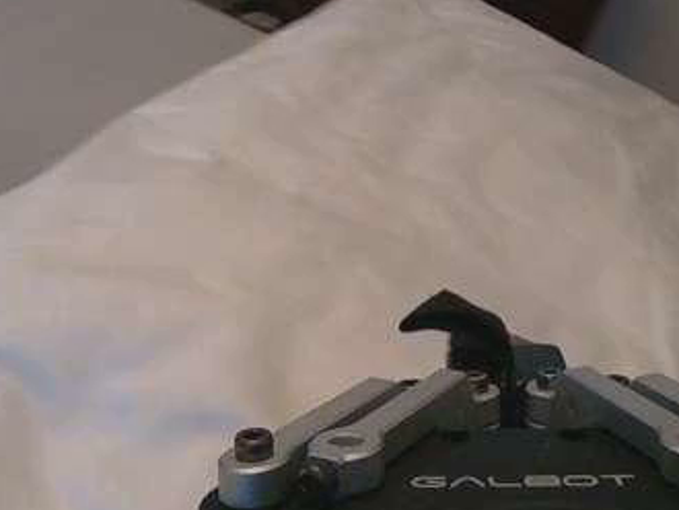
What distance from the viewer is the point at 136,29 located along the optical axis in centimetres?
119.9

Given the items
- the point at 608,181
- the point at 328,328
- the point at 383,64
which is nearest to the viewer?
the point at 328,328

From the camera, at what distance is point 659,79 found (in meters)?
3.188

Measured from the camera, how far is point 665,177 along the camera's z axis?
889mm

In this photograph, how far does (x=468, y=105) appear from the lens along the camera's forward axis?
0.845 metres

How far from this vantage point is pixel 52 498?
0.313 m

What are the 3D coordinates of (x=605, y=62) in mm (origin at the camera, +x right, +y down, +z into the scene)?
(1098, -793, 3199)

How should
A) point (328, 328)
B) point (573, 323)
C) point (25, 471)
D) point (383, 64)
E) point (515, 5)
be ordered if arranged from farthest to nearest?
1. point (515, 5)
2. point (383, 64)
3. point (573, 323)
4. point (328, 328)
5. point (25, 471)

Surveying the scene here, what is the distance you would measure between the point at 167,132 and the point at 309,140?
10.6 centimetres

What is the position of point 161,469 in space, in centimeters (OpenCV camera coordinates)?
(-6.6, 8.1, 33.0)

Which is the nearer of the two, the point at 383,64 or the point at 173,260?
the point at 173,260

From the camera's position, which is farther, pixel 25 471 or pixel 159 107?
pixel 159 107

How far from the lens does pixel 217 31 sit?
1322mm

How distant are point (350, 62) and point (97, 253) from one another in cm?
48.8

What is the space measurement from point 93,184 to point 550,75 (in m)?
0.759

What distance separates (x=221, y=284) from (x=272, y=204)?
9.8cm

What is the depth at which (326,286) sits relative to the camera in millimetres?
458

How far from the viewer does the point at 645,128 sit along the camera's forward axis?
1.064 metres

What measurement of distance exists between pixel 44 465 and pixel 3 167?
1.754ft

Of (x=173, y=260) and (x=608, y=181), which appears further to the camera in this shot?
(x=608, y=181)

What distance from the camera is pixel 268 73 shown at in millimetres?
757

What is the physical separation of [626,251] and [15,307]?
46.3 cm

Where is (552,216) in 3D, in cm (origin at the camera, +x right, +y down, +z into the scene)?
(17.8, -3.1, 66.4)
